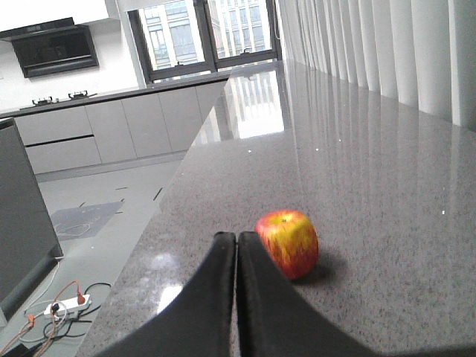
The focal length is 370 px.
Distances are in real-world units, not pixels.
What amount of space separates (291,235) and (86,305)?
70.45 inches

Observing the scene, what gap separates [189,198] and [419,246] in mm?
417

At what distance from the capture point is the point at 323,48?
197.4cm

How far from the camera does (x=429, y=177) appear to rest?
607 millimetres

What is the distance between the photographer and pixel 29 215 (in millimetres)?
2171

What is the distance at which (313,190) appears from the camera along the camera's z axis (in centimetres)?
64.3

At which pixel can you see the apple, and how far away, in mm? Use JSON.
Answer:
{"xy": [287, 242], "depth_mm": 390}

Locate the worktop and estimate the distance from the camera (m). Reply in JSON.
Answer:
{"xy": [386, 222], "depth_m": 0.497}

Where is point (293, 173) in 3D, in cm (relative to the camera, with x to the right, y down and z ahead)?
(11.5, 1.4, 73.8)

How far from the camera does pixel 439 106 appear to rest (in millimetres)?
911

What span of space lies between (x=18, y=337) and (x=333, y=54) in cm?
202.0

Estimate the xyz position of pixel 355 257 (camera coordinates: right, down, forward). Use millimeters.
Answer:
(141, 108, 436)

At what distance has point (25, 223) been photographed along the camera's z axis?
2.129 metres

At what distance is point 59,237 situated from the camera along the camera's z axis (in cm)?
275.1

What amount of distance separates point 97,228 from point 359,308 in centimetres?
271.0

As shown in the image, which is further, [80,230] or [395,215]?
[80,230]

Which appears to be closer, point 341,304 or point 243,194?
point 341,304

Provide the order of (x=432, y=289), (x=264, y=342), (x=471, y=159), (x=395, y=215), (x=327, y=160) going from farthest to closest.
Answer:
(x=327, y=160) → (x=471, y=159) → (x=395, y=215) → (x=432, y=289) → (x=264, y=342)

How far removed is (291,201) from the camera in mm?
617
